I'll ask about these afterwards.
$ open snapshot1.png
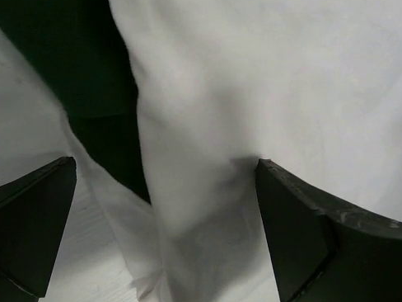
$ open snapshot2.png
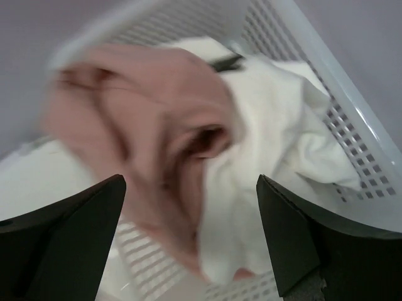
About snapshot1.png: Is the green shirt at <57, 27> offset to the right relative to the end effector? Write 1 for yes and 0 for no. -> 0
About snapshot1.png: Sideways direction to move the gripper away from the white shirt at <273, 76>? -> left
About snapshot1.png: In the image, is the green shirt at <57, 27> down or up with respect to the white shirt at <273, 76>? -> up
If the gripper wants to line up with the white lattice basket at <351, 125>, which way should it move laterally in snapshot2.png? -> right
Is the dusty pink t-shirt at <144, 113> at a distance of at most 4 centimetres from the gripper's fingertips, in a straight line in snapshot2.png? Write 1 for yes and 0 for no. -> 0
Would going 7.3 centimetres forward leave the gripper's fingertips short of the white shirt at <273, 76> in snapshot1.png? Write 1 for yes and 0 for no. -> 0
